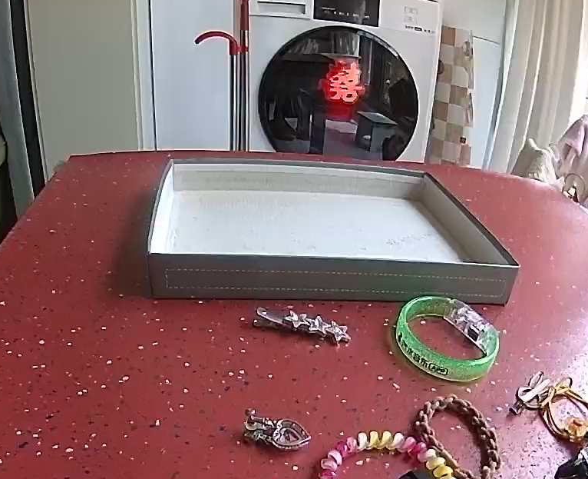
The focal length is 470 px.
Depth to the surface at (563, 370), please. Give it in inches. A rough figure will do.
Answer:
12 in.
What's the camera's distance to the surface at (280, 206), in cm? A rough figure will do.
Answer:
47 cm.
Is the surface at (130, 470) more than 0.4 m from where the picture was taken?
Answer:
No.
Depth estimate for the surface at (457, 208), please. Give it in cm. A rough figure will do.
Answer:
46 cm.
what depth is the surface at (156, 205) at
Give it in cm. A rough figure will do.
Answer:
38 cm.
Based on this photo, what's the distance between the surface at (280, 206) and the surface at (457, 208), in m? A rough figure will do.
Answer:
0.18 m.
